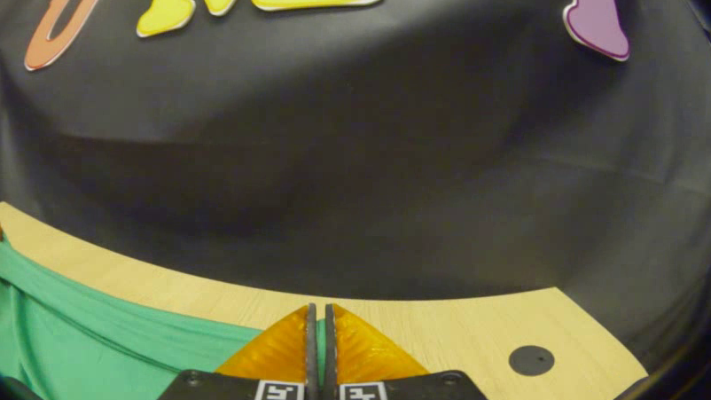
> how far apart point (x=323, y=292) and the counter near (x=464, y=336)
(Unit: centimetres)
Roughly 19.0 cm.
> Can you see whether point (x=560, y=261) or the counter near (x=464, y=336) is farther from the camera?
Point (x=560, y=261).
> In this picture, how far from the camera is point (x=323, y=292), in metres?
Roughly 0.353 m.
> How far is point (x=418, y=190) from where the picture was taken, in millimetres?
Roughly 294 mm.
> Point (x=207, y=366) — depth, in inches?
Roughly 6.7 in.
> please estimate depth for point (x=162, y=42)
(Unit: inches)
Roughly 9.5 in.
